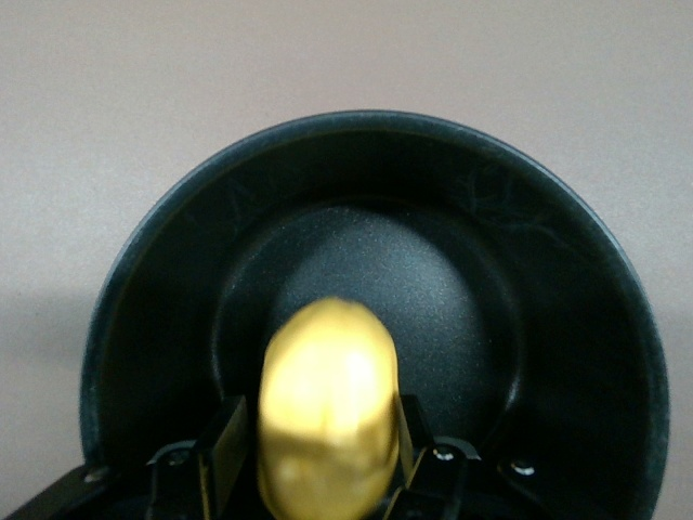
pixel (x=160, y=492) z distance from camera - 0.097 m.
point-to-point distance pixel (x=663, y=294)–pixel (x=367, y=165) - 0.161 m.
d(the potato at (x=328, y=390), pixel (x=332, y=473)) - 0.027 m.
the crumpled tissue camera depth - Not in view.
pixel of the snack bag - Snack bag not found.
